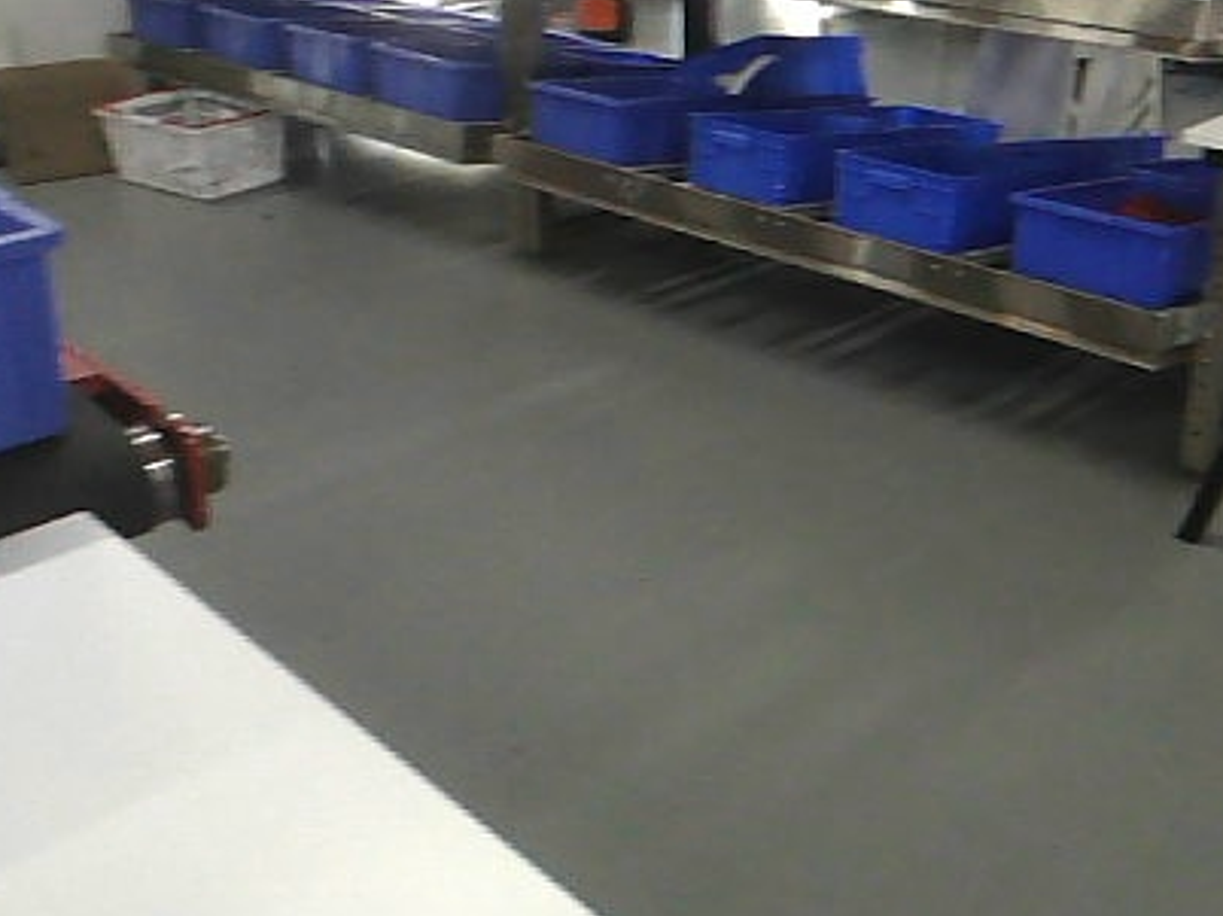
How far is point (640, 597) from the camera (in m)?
2.465
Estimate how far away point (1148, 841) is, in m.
1.959
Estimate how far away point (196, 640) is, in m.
1.040
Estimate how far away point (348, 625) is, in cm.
104.8
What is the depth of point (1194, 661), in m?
2.301
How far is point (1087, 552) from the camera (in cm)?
257.9
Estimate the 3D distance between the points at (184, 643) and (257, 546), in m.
0.134
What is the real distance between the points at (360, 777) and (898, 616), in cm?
162.1
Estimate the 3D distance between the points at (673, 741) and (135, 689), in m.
1.206
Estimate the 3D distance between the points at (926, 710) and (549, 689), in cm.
55.4
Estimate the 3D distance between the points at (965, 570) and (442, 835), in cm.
182.9
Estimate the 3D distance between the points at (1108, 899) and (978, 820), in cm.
22.3
